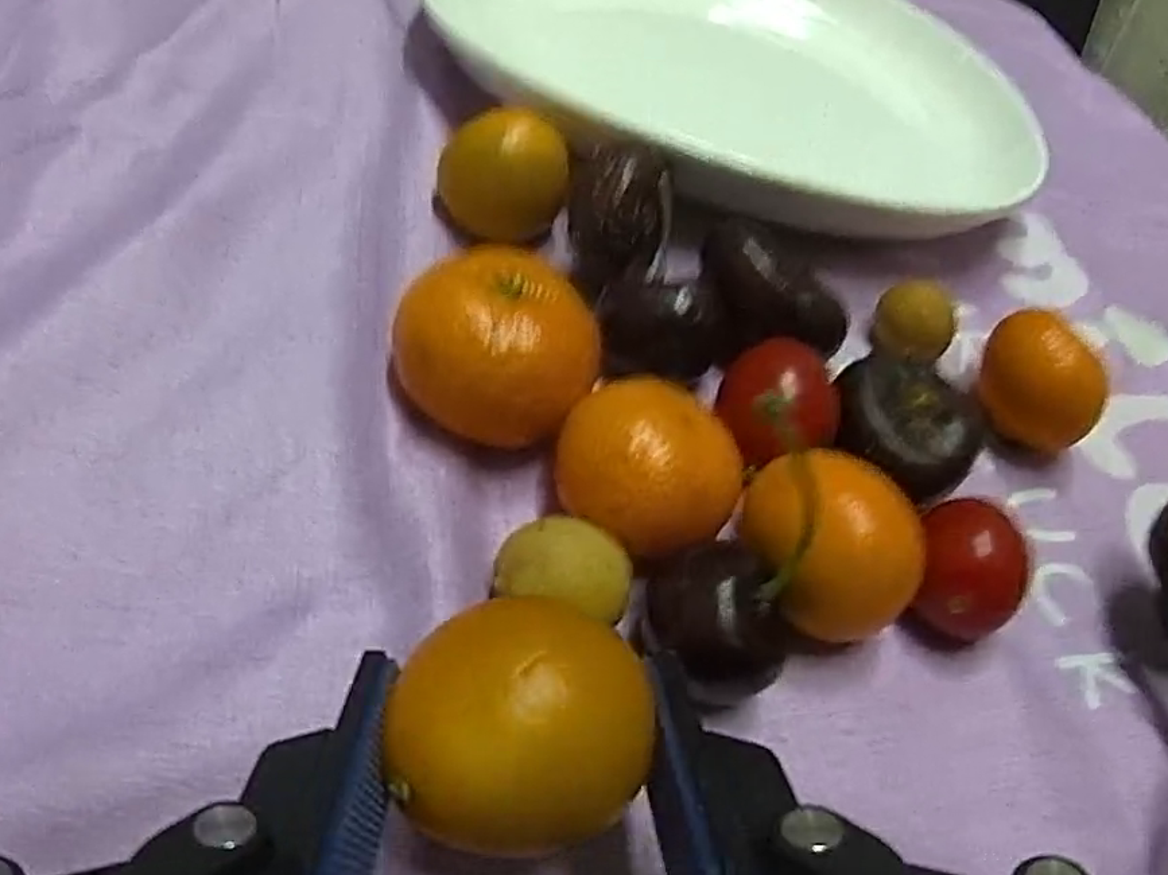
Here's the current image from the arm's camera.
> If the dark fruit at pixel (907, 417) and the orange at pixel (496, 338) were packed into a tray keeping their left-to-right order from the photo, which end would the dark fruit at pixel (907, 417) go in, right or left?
Right
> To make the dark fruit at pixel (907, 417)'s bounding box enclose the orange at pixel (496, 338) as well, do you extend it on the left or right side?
Left
